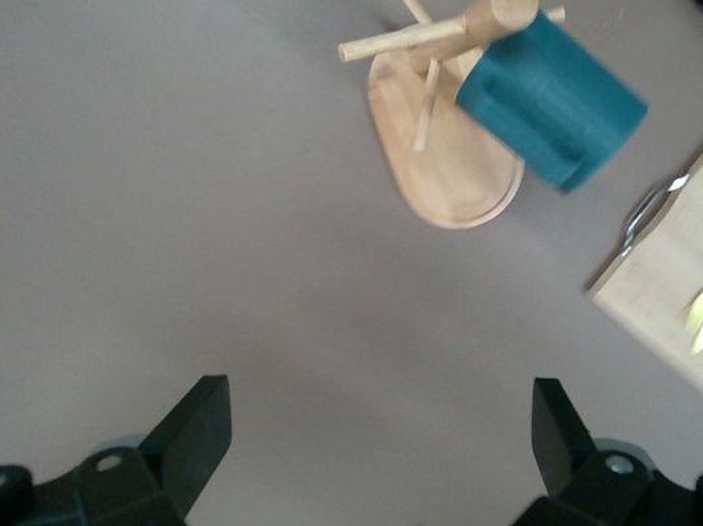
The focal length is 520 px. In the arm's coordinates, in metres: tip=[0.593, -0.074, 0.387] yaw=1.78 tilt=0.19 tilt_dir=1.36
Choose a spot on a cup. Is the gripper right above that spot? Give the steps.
Cup: at (547, 101)
Spot straight below the gripper: (340, 213)
Gap right in the image ≈ 0.116 m
Gap up in the image ≈ 0.102 m
Image right, in the arm's axes = (cos(yaw), sin(yaw)) = (cos(1.78), sin(1.78)) = (-0.208, 0.978)
Image up, in the arm's axes = (-sin(yaw), cos(yaw)) = (-0.978, -0.208)
Move = gap right × image right + gap up × image up = 0.116 × (-0.208, 0.978) + 0.102 × (-0.978, -0.208) = (-0.124, 0.092) m
Target = tip + move = (0.593, -0.074) + (-0.124, 0.092) = (0.469, 0.018) m
Distance to move = √((-0.124)² + 0.092²) = 0.154 m
Lined up (within 0.02 m)? 0.154 ≥ 0.02, so no
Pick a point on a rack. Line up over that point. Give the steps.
Rack: at (442, 160)
Spot straight below the gripper: (340, 213)
Gap right in the image ≈ 0.109 m
Gap up in the image ≈ 0.053 m
Image right, in the arm's axes = (cos(yaw), sin(yaw)) = (cos(1.78), sin(1.78)) = (-0.208, 0.978)
Image up, in the arm's axes = (-sin(yaw), cos(yaw)) = (-0.978, -0.208)
Move = gap right × image right + gap up × image up = 0.109 × (-0.208, 0.978) + 0.053 × (-0.978, -0.208) = (-0.075, 0.096) m
Target = tip + move = (0.593, -0.074) + (-0.075, 0.096) = (0.518, 0.022) m
Distance to move = √((-0.075)² + 0.096²) = 0.122 m
Lined up before the move (within 0.02 m)? 0.122 ≥ 0.02, so no
